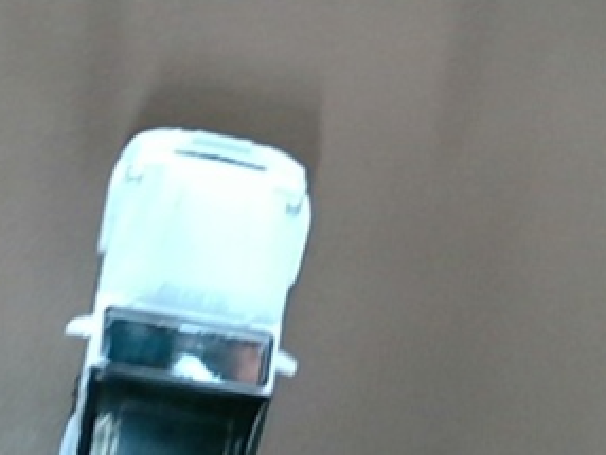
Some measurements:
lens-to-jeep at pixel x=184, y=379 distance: 196 mm
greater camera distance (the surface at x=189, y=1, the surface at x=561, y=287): The surface at x=561, y=287
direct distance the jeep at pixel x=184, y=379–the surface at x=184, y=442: 16 mm
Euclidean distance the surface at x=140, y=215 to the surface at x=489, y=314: 110 mm
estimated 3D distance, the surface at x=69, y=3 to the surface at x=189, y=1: 31 mm
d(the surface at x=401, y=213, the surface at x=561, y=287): 53 mm
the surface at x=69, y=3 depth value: 210 mm
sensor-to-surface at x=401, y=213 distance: 239 mm
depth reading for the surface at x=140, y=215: 198 mm
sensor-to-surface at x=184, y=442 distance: 199 mm
